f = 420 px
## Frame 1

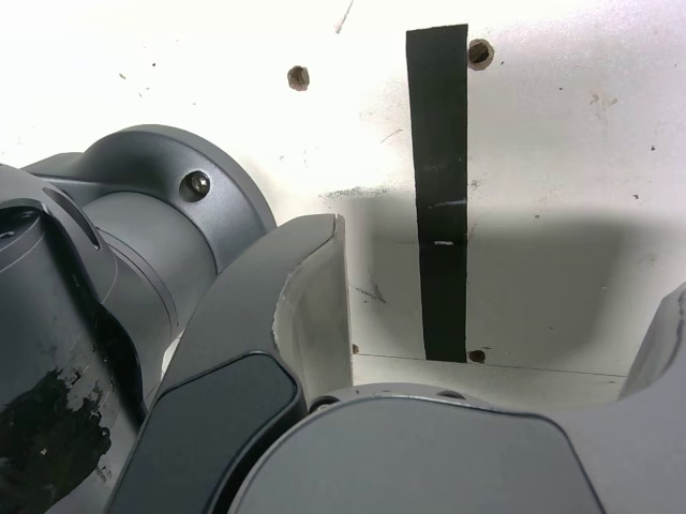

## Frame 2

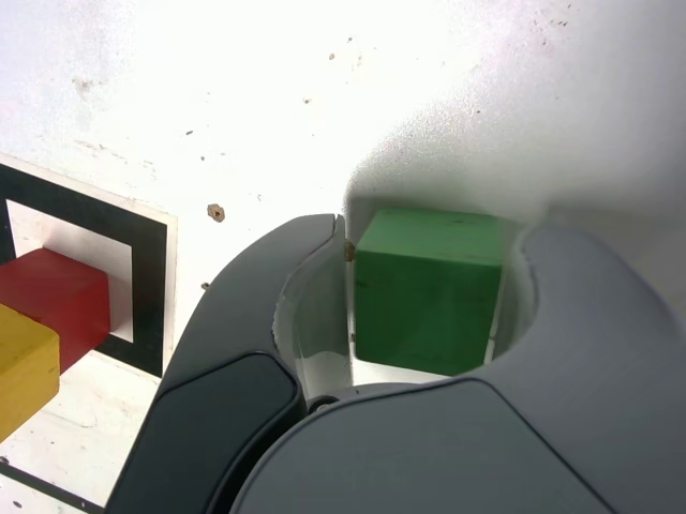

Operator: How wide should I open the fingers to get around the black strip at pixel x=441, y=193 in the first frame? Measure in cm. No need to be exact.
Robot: 2 centimetres.
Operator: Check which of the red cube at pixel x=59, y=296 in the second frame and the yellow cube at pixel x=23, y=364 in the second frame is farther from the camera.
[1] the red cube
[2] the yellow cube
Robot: 1
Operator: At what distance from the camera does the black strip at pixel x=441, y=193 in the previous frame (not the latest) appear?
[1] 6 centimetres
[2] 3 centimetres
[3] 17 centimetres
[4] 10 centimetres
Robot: 3
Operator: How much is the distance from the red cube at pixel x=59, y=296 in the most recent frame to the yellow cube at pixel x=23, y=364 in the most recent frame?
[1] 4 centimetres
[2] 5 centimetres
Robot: 1
